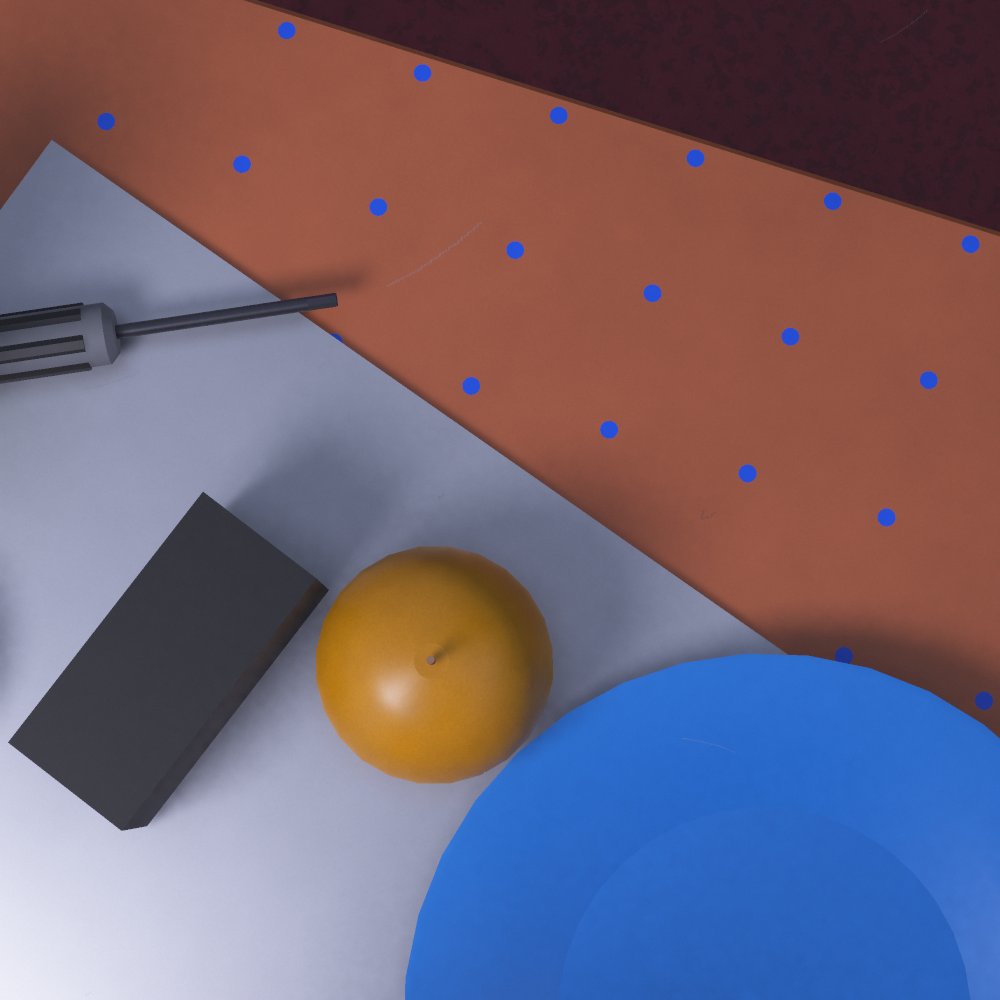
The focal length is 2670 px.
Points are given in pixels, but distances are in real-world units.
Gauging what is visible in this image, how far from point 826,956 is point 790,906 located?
0.02 meters

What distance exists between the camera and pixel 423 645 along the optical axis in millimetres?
837

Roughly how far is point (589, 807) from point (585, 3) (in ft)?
2.74

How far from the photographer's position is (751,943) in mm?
894

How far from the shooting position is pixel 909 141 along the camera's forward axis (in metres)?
1.61

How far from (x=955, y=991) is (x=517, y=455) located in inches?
9.16

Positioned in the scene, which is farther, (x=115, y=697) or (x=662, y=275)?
(x=662, y=275)

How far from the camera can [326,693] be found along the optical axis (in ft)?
2.81

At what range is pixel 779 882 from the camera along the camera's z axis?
35.28 inches

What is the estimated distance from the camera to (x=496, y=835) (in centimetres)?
88.3

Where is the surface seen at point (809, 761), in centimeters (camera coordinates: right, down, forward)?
(10.4, 8.7, 89.4)

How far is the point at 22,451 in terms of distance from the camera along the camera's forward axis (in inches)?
36.05

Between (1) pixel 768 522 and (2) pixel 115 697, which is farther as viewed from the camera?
(1) pixel 768 522

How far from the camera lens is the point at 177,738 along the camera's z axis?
847 millimetres

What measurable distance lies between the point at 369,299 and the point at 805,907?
0.25 m

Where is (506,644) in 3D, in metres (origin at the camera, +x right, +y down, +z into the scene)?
(0.002, 0.046, 0.843)
